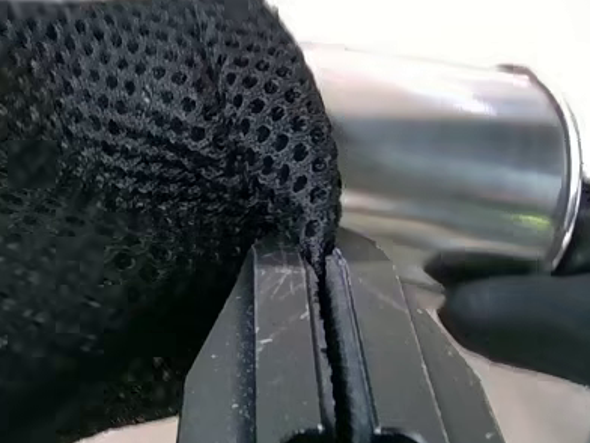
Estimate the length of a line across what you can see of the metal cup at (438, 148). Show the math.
Actual size: about 4.4 cm
Opposite edges: (422, 284), (448, 66)
Size in pixels = sqrt((448 - 422)^2 + (284 - 66)^2) = 220 px
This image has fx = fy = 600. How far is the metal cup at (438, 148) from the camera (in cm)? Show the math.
Distance from the camera = focal length * actual size / size in pixels = 600 * 4.4 / 220 = 12.0 cm
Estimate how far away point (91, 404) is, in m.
0.093
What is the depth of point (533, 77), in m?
0.122
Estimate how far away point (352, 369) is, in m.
0.065
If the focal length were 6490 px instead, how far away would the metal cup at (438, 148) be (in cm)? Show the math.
Distance from the camera = focal length * actual size / size in pixels = 6490 * 4.4 / 220 = 129.8 cm
